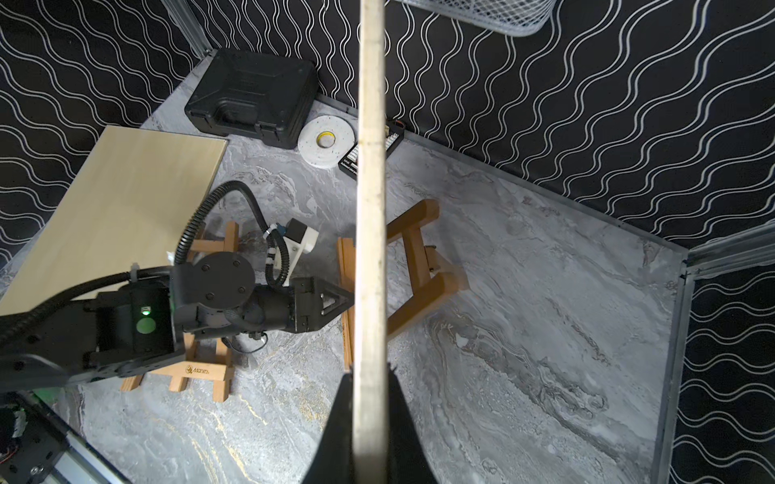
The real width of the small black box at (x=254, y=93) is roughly two hundred thirty-three millimetres.
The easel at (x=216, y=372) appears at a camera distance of three hundred ninety-six millimetres.
